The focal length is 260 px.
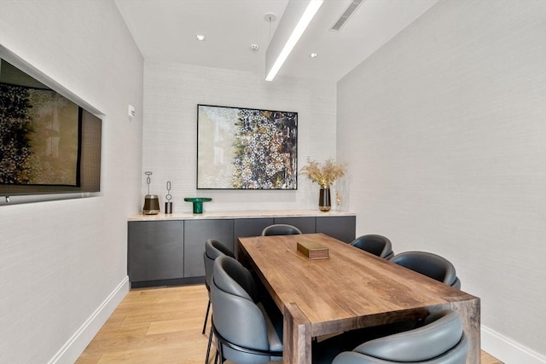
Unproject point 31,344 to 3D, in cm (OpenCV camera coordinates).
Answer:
(-127, 86, 136)

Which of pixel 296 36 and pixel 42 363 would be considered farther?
pixel 296 36

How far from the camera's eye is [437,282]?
1.34 meters

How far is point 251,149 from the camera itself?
394 cm

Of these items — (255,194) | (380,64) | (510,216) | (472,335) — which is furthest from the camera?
(255,194)

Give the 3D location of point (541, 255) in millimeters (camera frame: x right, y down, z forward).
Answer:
(1780, 487, 1716)

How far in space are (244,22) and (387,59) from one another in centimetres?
179

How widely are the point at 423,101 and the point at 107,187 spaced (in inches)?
126

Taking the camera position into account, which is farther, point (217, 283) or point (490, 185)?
point (490, 185)

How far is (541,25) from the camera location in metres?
1.73

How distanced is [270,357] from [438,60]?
2.86 metres

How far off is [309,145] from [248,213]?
157 centimetres

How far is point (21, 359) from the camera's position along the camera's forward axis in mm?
1286

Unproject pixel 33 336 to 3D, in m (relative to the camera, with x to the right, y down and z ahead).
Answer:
(-1.27, 0.82, 1.37)

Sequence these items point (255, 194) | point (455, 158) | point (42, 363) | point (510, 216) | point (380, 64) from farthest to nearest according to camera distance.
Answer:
point (255, 194)
point (380, 64)
point (455, 158)
point (510, 216)
point (42, 363)

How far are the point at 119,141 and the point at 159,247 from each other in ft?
4.30

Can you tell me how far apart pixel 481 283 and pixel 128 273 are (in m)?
3.51

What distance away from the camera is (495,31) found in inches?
79.0

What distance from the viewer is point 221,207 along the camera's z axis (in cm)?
389

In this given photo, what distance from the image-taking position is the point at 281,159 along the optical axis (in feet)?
13.4

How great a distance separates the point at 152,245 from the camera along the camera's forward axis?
3.09 meters

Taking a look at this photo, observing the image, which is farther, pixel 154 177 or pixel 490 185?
pixel 154 177

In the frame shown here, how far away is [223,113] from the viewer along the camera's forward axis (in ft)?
12.7
